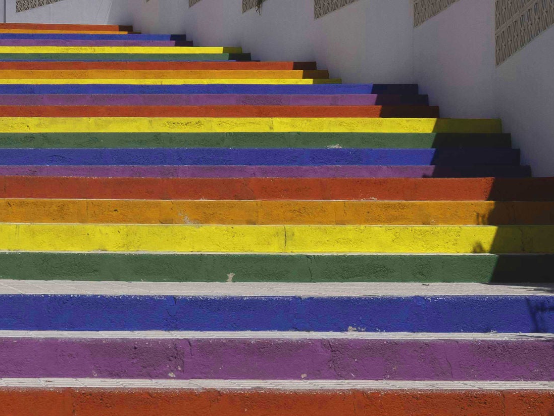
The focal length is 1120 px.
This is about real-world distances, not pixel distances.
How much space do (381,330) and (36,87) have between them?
6.19 meters

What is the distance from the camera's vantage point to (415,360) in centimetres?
577

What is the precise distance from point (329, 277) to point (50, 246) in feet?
5.99

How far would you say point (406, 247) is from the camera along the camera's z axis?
7608 millimetres

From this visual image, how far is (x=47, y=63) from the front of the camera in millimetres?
12879

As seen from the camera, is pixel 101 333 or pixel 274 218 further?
pixel 274 218

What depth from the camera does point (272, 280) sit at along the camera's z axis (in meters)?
7.12

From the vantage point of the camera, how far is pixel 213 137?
9.54 meters

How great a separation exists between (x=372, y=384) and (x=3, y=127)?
5.21 meters

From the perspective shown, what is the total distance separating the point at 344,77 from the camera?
43.5 ft

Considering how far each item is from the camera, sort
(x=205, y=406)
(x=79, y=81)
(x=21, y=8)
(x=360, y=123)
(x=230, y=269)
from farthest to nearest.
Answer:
(x=21, y=8), (x=79, y=81), (x=360, y=123), (x=230, y=269), (x=205, y=406)

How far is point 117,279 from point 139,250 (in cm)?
53

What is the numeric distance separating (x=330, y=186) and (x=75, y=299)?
2891 mm

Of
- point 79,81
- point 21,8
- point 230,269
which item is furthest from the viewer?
point 21,8

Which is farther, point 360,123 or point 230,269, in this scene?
point 360,123

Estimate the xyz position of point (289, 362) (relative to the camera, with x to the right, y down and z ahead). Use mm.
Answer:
(63, 782, 5692)

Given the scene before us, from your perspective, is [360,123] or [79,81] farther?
[79,81]

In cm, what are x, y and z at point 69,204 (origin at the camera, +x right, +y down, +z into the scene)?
(-144, -2, 767)

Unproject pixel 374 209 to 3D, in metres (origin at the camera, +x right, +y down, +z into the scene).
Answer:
(0.69, 0.01, 8.02)

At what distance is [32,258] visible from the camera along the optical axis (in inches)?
270

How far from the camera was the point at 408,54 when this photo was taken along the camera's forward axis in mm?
12093

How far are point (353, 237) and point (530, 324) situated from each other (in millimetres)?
1609

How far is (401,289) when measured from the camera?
6.84m
